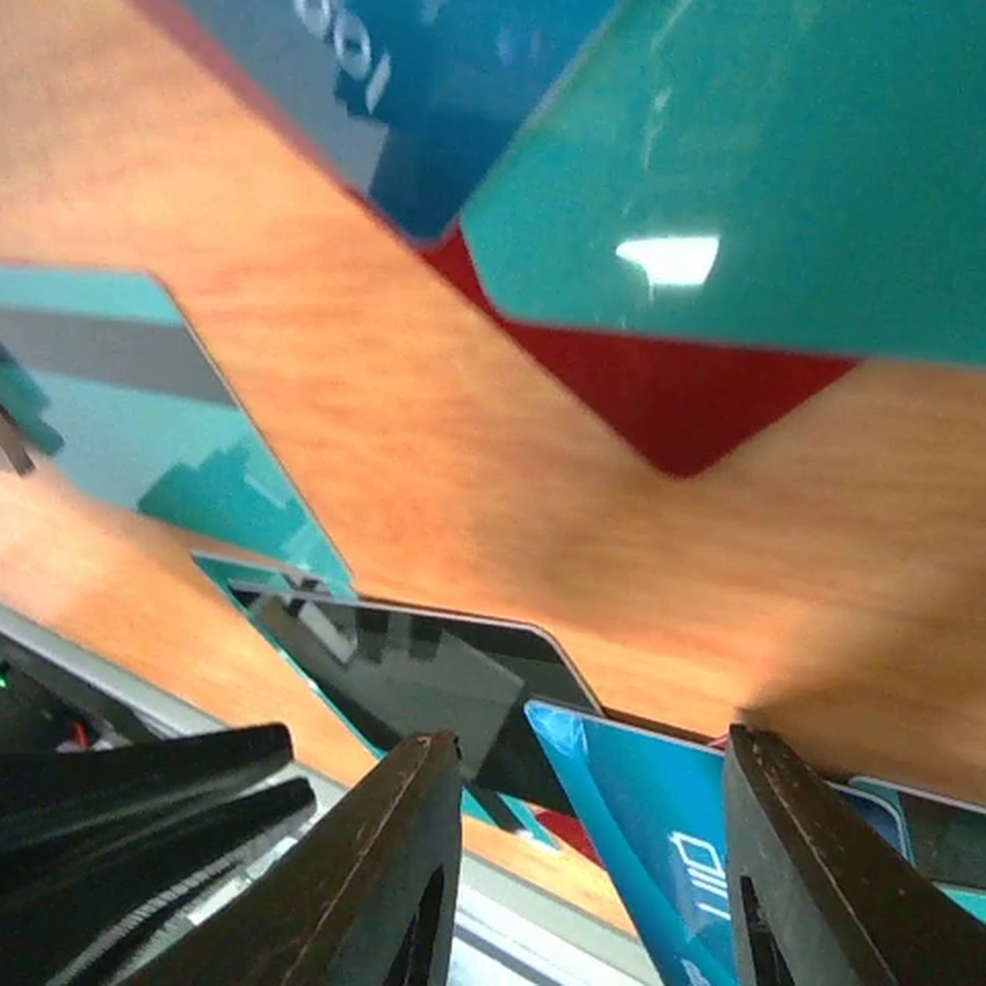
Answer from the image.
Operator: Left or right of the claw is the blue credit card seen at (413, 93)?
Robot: left
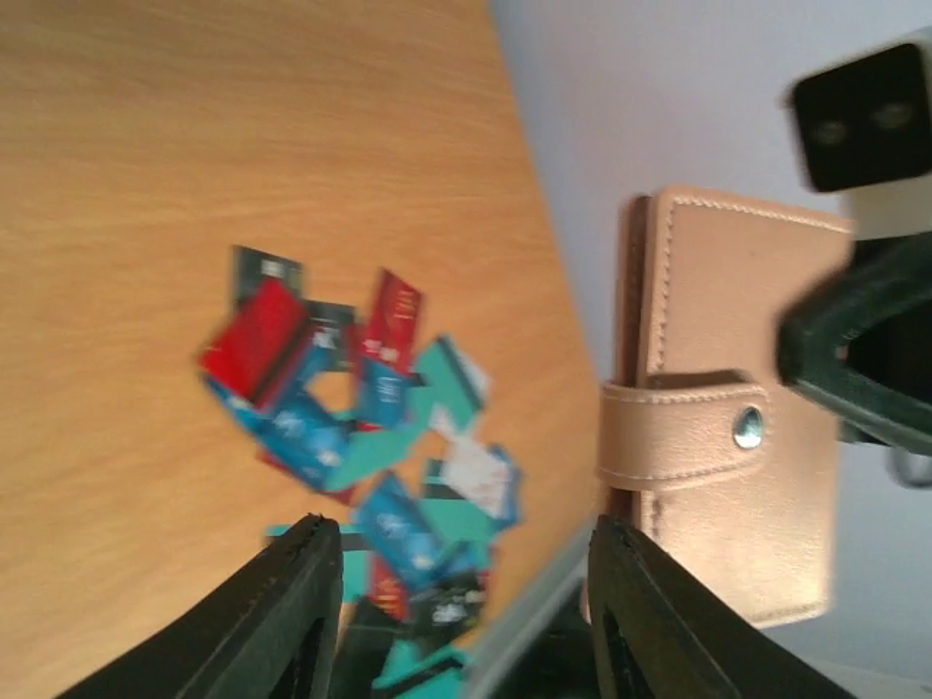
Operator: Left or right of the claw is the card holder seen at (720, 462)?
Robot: right
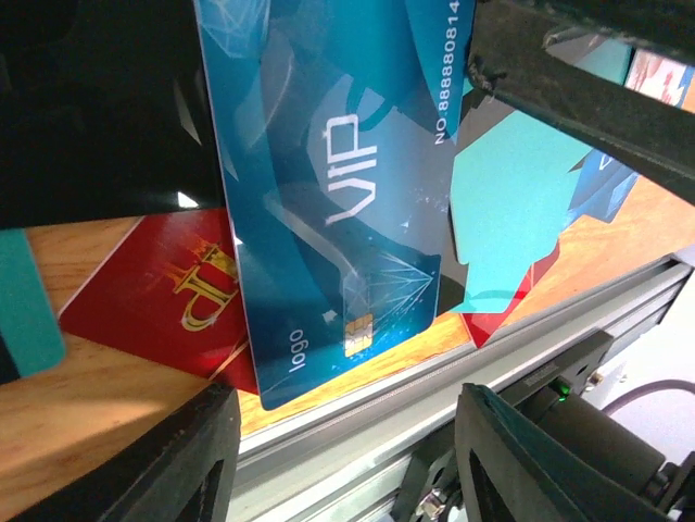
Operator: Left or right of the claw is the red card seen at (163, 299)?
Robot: left
